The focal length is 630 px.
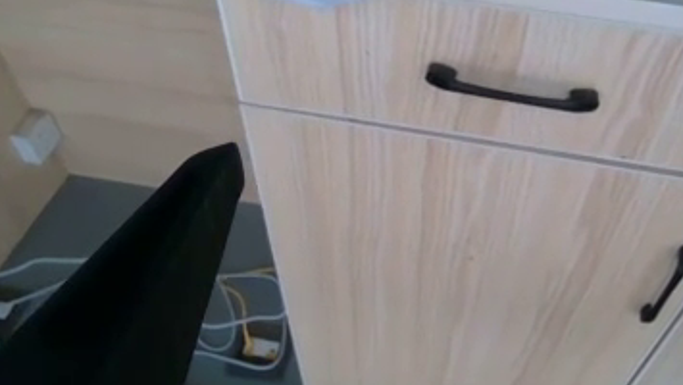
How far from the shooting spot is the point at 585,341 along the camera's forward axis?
27.32 inches

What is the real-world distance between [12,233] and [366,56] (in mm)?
1161

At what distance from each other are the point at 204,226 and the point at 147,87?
1.195m

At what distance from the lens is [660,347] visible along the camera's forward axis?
0.667 meters

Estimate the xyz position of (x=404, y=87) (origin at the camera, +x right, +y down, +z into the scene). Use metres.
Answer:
(0.049, -0.079, 0.484)

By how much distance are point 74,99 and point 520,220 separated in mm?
1031

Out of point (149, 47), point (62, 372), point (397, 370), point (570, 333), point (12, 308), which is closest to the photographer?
point (62, 372)

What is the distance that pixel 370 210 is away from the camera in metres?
0.610

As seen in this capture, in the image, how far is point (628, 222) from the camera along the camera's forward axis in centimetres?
53.0

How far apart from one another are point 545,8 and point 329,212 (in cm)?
30.3

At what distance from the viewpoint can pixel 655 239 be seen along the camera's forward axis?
53.6 centimetres

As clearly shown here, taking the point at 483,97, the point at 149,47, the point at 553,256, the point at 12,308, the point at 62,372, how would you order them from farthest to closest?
the point at 12,308
the point at 149,47
the point at 553,256
the point at 483,97
the point at 62,372

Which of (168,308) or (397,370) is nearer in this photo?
(168,308)

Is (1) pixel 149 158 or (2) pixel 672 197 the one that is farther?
(1) pixel 149 158

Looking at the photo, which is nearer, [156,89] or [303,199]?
[303,199]

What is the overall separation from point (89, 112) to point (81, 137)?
8.9 centimetres

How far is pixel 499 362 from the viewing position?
78.0 cm

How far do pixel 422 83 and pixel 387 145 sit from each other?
0.251 feet

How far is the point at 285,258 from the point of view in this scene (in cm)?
71.6

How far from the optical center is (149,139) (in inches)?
53.58

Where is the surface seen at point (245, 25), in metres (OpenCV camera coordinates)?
(-0.068, -0.122, 0.485)

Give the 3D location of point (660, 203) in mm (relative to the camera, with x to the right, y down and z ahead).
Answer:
(265, 9, 502)

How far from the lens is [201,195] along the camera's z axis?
0.114m
